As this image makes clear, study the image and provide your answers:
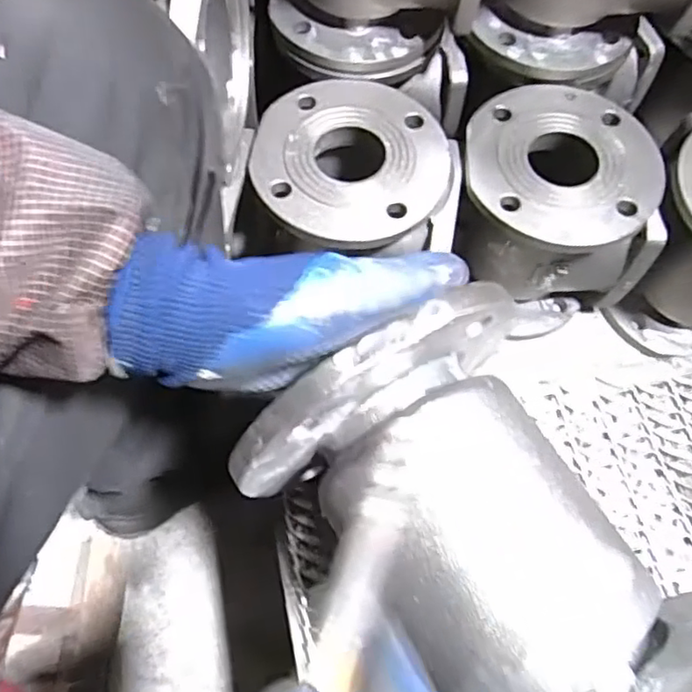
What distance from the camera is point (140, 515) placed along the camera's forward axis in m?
0.562

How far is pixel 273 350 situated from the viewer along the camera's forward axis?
256 mm

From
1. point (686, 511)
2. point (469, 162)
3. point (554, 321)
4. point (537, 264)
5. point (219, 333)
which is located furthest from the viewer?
point (554, 321)

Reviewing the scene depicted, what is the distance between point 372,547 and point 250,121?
0.475m

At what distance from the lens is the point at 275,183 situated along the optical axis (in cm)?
54.9

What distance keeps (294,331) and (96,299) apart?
0.246 feet

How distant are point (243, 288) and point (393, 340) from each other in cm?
6.9

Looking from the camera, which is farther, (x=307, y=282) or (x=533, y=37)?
(x=533, y=37)

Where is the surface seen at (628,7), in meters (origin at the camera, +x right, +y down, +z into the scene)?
(0.249, -0.298, 0.549)

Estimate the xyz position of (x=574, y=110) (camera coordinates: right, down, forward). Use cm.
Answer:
(21.3, -22.0, 58.2)

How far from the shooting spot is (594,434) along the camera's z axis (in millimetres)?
461

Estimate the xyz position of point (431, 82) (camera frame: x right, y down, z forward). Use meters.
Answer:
(0.090, -0.277, 0.655)

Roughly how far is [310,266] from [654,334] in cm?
56.2

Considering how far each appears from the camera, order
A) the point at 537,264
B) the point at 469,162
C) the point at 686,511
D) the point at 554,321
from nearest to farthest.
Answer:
1. the point at 686,511
2. the point at 469,162
3. the point at 537,264
4. the point at 554,321

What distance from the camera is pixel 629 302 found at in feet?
2.308

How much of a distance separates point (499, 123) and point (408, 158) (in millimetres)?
98

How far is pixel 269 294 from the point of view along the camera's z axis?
0.819 ft

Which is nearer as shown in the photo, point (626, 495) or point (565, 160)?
point (626, 495)

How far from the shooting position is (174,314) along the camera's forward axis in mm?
244

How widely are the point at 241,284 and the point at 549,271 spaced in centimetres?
44.9

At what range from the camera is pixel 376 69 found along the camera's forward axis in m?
0.597

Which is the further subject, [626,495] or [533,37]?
[533,37]

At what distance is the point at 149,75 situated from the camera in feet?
0.943
